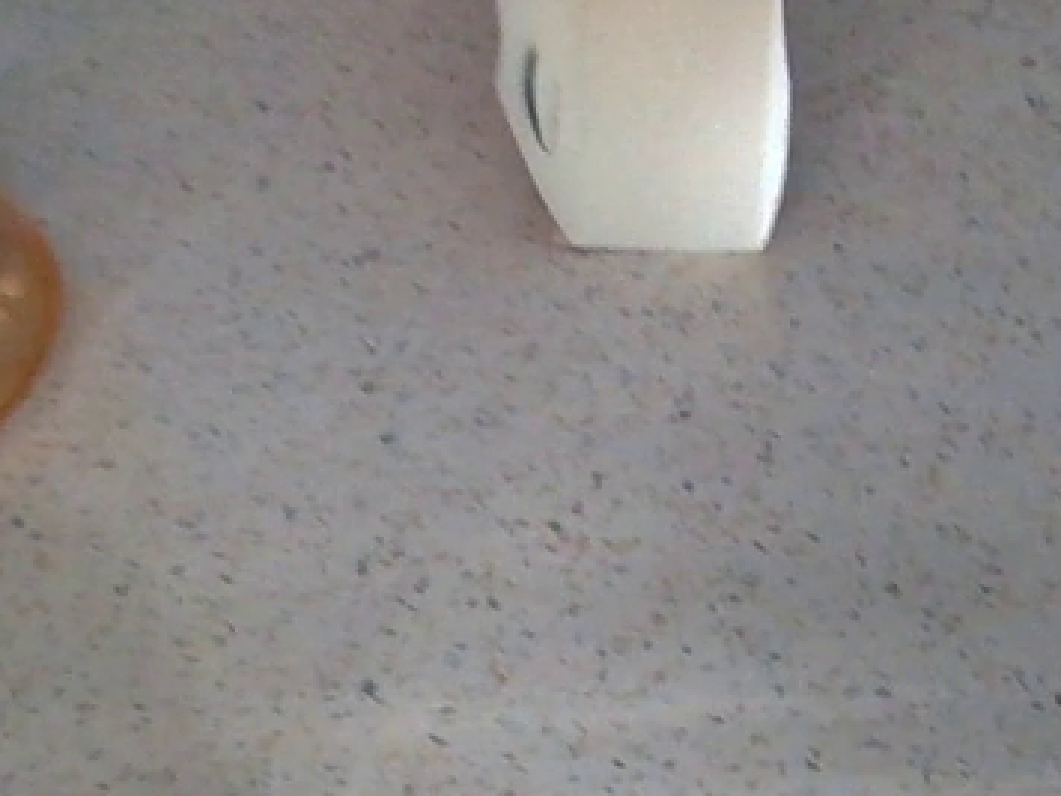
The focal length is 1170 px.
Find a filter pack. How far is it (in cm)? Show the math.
Position in the image: (654, 43)
Edges: (499, 43), (785, 43)
Size in the image = 785 - 499 = 286 px
Actual size: about 6.6 cm
Distance = focal length * actual size / size in the image = 1170 * 6.6 / 286 = 27.0 cm
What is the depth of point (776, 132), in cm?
27.1
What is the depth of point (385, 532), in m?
0.29
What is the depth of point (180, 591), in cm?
29.3
